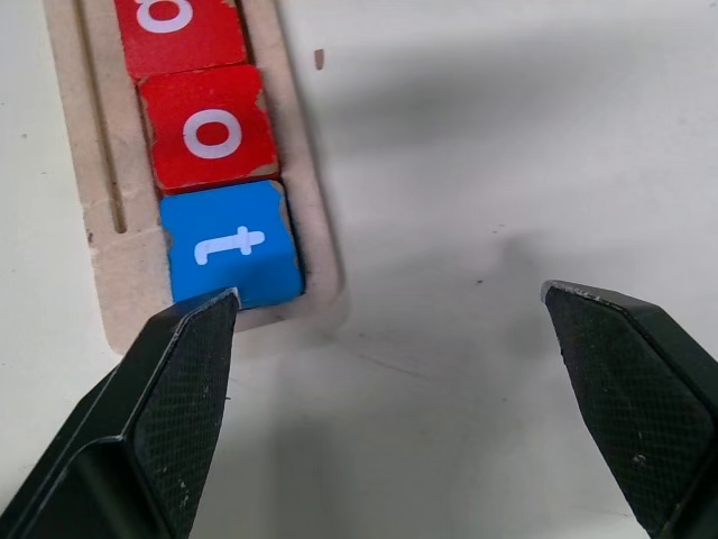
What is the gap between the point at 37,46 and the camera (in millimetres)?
127

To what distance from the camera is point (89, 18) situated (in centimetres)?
12.7

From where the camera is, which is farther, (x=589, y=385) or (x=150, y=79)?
(x=150, y=79)

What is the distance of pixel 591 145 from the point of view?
0.148 metres

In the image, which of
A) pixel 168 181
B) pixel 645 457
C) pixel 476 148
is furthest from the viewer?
pixel 476 148

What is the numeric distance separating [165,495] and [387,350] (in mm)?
76

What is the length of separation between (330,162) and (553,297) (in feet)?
0.242

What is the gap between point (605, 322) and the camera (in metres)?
0.079

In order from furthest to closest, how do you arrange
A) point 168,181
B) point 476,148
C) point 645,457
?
point 476,148 > point 168,181 > point 645,457

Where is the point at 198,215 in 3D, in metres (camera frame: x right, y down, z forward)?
(-0.040, -0.014, 0.113)

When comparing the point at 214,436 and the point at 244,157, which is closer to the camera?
the point at 214,436

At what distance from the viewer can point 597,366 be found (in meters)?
0.082

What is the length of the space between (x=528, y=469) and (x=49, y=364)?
13.6 cm

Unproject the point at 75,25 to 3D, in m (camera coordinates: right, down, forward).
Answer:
(-0.081, -0.071, 0.127)

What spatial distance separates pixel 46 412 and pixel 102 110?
3.34 inches

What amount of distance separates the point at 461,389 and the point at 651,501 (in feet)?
0.208

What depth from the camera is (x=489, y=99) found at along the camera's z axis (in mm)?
145

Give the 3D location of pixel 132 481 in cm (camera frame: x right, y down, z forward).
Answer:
(-2.9, 2.8, 5.8)

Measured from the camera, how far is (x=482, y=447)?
127mm

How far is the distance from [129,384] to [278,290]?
0.177ft

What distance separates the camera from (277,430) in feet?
0.399

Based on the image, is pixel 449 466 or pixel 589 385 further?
pixel 449 466

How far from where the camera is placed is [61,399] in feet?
0.384
